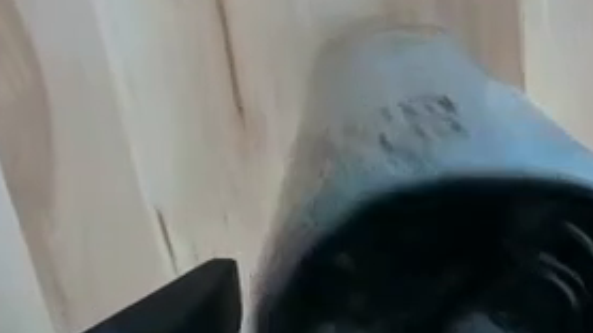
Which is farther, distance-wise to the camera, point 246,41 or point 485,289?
point 246,41

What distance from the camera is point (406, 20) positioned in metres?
0.218

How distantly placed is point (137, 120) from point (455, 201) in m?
0.175

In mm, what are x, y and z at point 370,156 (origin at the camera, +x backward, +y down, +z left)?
(-85, -1, -9)

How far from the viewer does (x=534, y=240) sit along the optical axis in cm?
7.8

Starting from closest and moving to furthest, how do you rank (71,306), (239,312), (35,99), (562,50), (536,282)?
(536,282), (239,312), (562,50), (35,99), (71,306)

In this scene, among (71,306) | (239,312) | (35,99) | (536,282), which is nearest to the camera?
(536,282)

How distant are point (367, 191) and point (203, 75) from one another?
16.0cm

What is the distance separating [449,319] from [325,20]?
0.154m

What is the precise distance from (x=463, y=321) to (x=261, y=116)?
0.519ft

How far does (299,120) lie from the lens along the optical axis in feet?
0.760

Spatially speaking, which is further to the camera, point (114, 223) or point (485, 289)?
point (114, 223)

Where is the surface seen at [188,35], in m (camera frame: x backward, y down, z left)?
(-0.226, -0.041, 0.033)

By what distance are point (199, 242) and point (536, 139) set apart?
180 mm

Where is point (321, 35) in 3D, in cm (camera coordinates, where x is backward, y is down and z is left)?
(-22.2, -4.2, -0.9)

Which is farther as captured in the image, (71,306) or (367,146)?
(71,306)

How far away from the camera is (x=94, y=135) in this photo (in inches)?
9.43

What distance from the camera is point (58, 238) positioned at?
0.253 metres

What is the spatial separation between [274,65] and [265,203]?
4.8 centimetres

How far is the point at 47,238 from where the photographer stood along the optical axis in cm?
25.3

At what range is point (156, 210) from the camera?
24.6 centimetres

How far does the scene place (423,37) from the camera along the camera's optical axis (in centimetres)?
20.5

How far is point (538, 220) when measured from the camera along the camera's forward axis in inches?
3.02
